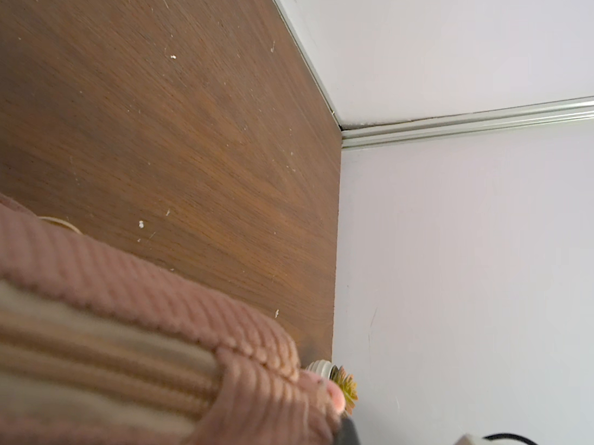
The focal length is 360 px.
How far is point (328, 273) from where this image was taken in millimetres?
678

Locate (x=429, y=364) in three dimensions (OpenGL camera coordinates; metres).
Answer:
(0.231, -0.229, -0.620)

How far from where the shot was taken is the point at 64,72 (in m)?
0.219

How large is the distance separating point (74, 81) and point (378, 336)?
597mm

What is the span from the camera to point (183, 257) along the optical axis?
30.9 centimetres

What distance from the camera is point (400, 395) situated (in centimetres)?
62.4

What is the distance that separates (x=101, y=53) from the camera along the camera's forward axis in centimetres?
24.3

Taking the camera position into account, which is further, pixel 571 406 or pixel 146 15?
pixel 571 406

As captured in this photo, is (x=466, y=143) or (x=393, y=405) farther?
(x=466, y=143)

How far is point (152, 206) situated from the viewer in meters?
0.280

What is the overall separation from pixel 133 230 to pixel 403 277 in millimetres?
537

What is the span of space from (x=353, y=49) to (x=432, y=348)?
0.491 meters

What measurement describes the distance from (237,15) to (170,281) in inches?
15.92

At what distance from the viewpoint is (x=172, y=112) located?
30.6 centimetres

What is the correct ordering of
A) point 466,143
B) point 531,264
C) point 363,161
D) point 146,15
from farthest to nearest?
point 363,161, point 466,143, point 531,264, point 146,15

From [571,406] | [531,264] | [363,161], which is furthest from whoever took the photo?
[363,161]

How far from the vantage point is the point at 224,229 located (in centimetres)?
37.0

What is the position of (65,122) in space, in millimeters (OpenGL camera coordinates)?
(-133, 54, -218)

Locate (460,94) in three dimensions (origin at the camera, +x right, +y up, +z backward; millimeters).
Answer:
(304, 220, -648)

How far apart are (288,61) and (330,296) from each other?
0.387 m

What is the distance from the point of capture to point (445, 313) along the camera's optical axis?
0.636 m

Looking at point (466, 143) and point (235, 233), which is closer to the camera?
point (235, 233)

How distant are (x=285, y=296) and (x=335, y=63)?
0.377m
